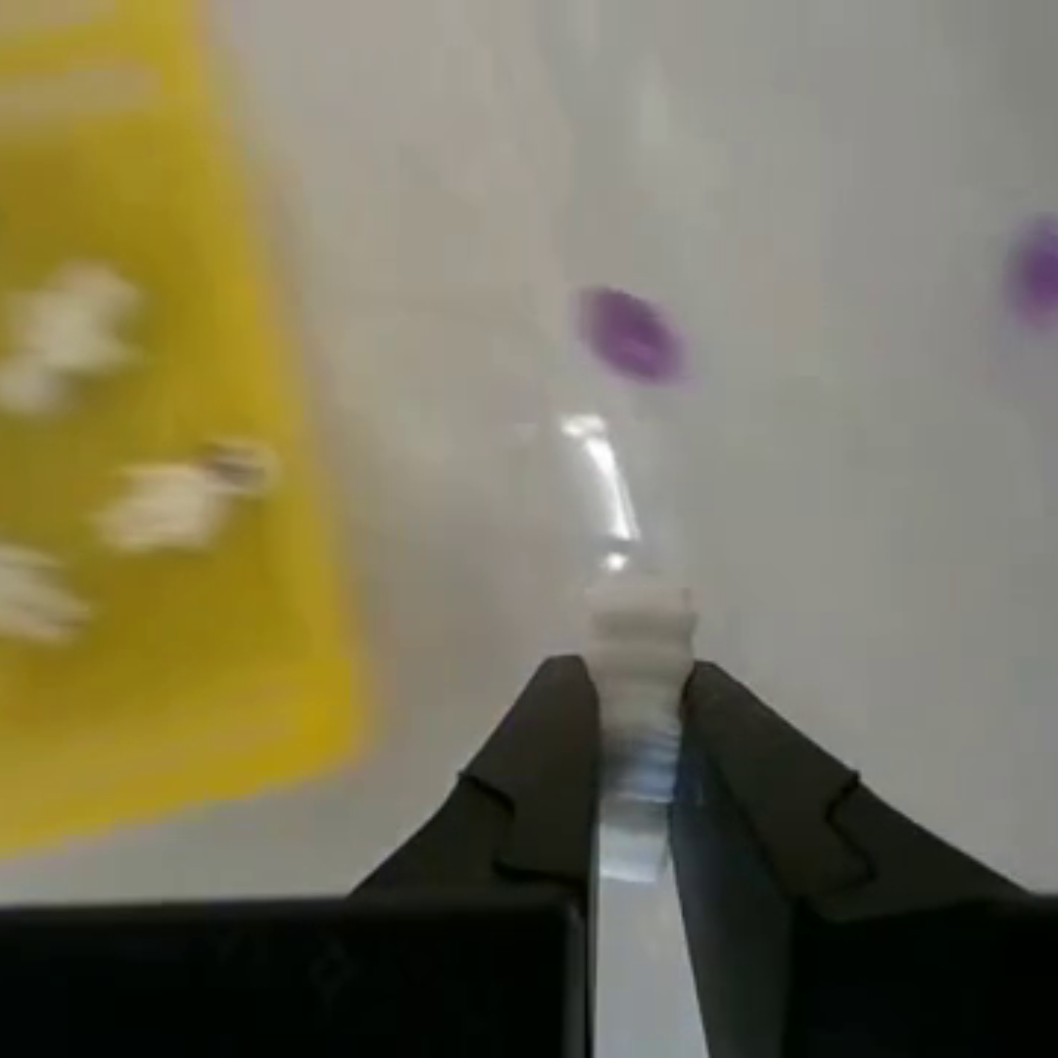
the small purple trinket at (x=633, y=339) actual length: 27 mm
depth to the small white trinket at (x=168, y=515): 192 mm
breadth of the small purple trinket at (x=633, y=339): 16 mm
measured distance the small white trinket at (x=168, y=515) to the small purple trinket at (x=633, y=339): 106 mm
